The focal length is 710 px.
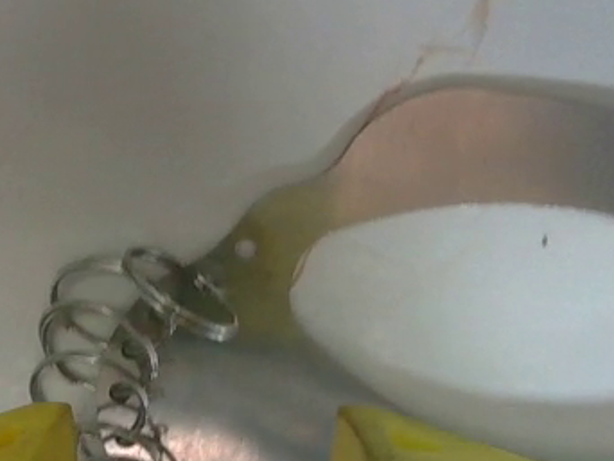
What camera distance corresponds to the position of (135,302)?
12.9cm

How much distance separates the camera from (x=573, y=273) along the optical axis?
0.474 ft

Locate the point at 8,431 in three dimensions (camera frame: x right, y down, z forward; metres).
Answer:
(-0.035, 0.023, 0.079)

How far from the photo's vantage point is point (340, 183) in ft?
0.425

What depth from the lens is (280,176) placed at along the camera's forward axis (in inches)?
5.00

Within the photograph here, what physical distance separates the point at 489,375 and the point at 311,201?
0.170 ft

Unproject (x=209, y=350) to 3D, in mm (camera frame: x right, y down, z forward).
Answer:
(-19, 23, 135)

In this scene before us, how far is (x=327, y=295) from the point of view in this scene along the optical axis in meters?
0.136

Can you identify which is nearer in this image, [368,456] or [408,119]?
[368,456]

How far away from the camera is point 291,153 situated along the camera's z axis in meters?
0.126

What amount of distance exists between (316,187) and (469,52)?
35 millimetres

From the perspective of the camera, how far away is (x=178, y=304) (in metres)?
0.131

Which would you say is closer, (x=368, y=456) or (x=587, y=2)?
(x=368, y=456)

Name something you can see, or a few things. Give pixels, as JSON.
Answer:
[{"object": "keyring", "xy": [525, 313]}, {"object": "silver chain", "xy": [108, 375]}]

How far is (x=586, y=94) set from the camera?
5.25 inches

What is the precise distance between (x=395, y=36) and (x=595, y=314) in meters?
0.069

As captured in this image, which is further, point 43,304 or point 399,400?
point 399,400

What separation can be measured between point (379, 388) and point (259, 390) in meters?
0.024
